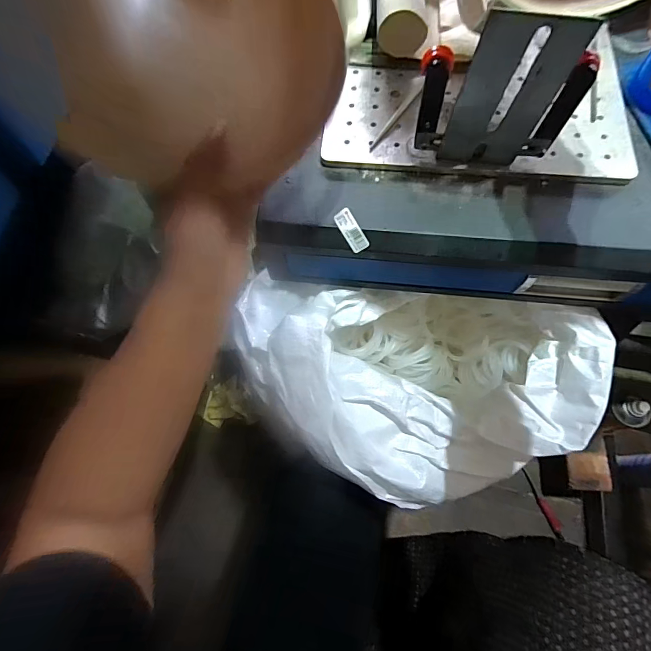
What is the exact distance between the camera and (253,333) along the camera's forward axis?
39.5 cm

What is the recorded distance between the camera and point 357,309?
428 mm

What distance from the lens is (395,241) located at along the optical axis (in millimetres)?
353

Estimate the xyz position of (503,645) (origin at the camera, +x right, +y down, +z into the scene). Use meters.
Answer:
(0.201, 0.361, 0.419)

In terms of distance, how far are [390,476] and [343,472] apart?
4.9 cm

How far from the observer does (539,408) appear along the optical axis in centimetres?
41.8

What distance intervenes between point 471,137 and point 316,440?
0.310m

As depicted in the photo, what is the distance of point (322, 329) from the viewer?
1.130ft

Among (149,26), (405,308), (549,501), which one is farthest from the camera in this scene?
(549,501)

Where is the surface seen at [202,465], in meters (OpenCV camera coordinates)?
(-0.295, 0.334, 0.887)

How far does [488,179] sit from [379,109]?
13.3cm

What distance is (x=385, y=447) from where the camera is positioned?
39.3 centimetres

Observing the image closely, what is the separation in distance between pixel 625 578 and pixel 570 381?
21.0 centimetres

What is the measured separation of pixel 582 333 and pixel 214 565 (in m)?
0.835

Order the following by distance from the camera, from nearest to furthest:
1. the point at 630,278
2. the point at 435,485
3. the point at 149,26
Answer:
the point at 149,26, the point at 630,278, the point at 435,485

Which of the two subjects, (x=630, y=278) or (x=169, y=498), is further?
(x=169, y=498)

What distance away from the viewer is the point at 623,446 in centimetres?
78.1

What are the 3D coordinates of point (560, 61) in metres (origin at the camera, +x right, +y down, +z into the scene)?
(0.165, -0.185, 0.260)

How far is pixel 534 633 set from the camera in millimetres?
402

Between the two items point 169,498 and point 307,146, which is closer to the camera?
point 307,146

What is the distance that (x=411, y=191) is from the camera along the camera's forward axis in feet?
1.179

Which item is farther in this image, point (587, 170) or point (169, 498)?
point (169, 498)

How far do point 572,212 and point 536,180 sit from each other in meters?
0.046
